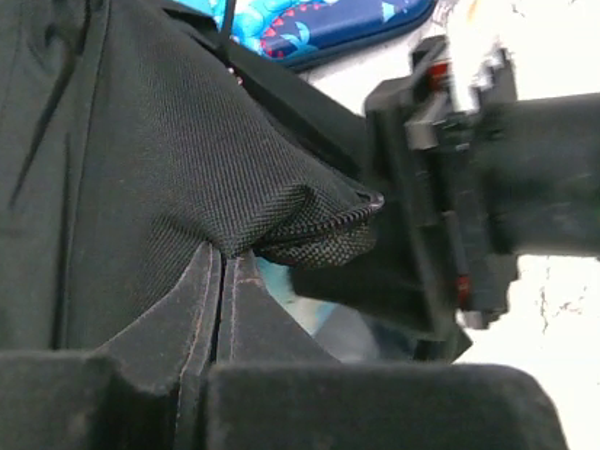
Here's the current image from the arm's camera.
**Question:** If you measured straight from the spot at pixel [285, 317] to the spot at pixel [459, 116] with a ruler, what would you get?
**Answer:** About 10.9 centimeters, straight-line.

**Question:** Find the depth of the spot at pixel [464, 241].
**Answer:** 19.3 centimeters from the camera.

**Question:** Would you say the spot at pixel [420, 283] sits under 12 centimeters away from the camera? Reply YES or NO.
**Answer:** NO.

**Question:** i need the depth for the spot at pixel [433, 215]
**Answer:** About 19.1 centimeters from the camera.

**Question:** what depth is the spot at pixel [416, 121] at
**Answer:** Its depth is about 17.5 centimeters.

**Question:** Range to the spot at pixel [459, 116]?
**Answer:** 17.8 centimeters.

